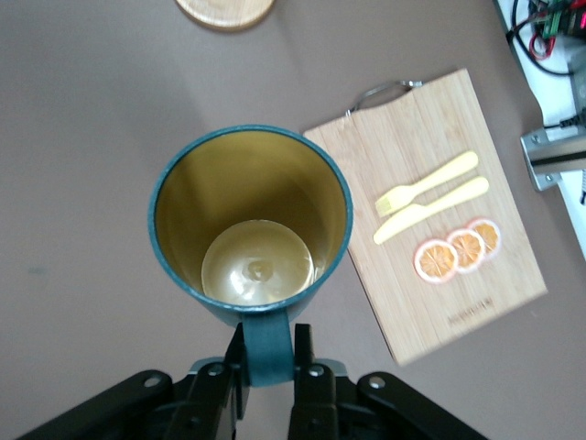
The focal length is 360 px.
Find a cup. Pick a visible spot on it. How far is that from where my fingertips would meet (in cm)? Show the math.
Where the fingertips would meet: at (273, 358), depth: about 16.4 cm
Cup: at (243, 176), depth: about 16.3 cm
Forward = object depth - fingertip depth = 16.3 - 16.4 = -0.1 cm
Right of the fingertips: about -1.4 cm
Down from the fingertips: about -8.4 cm
Straight-line distance = sqrt(forward^2 + right^2 + down^2) = sqrt((-0.1)^2 + (-1.4)^2 + (-8.4)^2) = 8.5 cm
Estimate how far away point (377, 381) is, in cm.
11.0
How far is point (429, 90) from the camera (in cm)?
46.5
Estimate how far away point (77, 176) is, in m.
0.421
